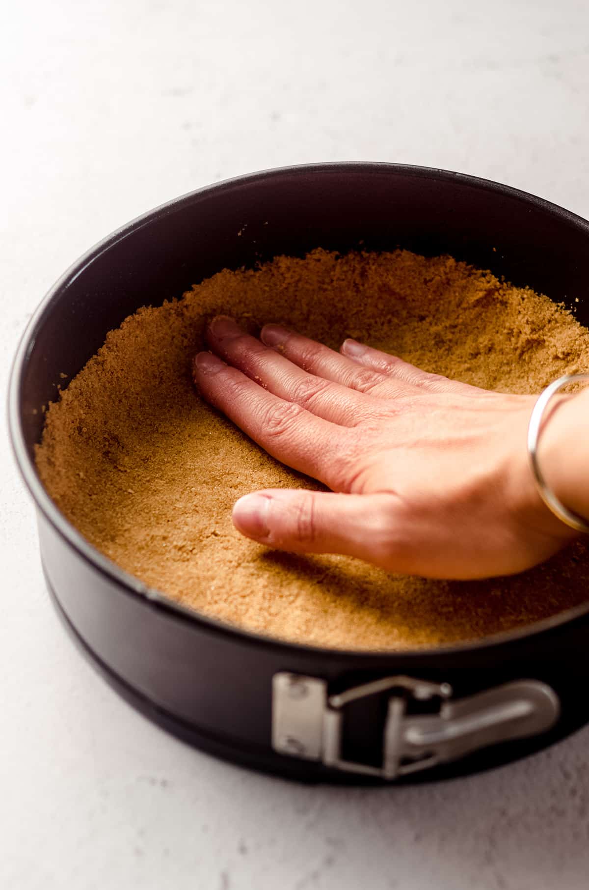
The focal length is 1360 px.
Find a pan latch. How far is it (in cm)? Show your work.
Location: (406, 719)
Edges: (272, 724), (558, 714)
Span in pixels = sqrt((558 - 272)^2 + (724 - 714)^2) = 286 px
Physical span ≈ 9.0 cm
Distance from the camera = focal length * physical span / span in pixels = 1360 * 9.0 / 286 = 42.8 cm
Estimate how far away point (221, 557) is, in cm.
51.2
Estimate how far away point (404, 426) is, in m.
0.53
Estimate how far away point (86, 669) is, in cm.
50.6
